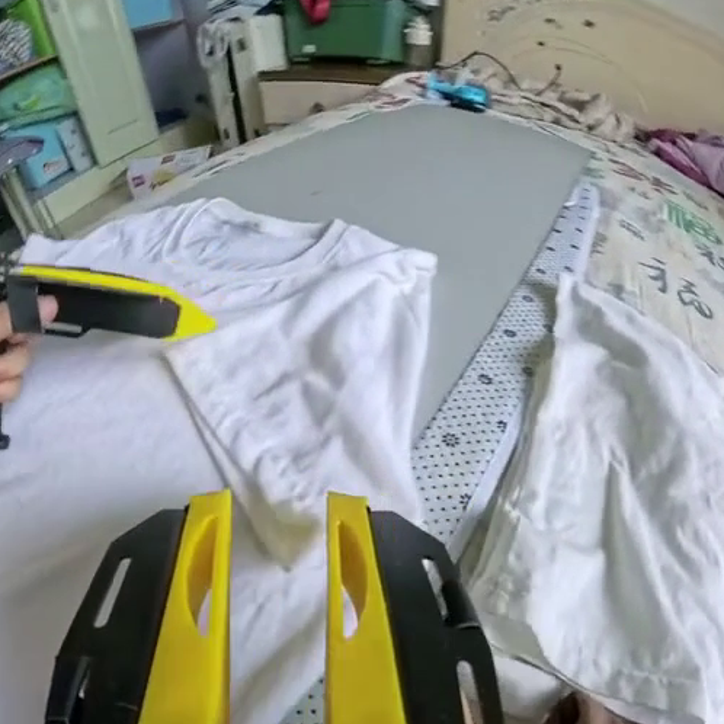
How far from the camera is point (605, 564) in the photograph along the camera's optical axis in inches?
8.16

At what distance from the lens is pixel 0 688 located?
0.116 meters

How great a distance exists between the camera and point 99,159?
1.929 m

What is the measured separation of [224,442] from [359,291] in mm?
182

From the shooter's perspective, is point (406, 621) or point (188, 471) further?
point (188, 471)

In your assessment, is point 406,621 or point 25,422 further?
point 25,422

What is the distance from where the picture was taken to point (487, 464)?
0.845ft

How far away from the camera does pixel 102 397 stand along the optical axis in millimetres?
273

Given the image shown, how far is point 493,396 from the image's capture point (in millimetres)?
300

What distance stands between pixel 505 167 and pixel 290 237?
0.483 m

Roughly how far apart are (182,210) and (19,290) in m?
0.330

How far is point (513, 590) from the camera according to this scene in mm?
170

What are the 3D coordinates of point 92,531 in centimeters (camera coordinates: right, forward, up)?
(-16.1, 19.5, -9.2)

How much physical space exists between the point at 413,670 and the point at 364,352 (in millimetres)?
260

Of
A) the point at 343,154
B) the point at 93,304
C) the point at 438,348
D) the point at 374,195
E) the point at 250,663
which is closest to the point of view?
the point at 250,663

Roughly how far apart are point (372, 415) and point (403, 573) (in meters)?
0.187

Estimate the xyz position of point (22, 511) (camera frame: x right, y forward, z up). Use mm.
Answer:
(-225, 199, -83)

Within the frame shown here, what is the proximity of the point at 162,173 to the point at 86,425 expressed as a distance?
6.398 ft

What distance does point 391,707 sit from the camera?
0.050 metres

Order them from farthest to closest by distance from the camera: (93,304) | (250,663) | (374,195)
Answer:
1. (374,195)
2. (93,304)
3. (250,663)

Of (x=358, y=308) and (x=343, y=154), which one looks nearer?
(x=358, y=308)

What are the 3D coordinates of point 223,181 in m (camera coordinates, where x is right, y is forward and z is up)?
(-0.198, 0.616, 0.294)

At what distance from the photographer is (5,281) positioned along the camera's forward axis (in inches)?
7.45
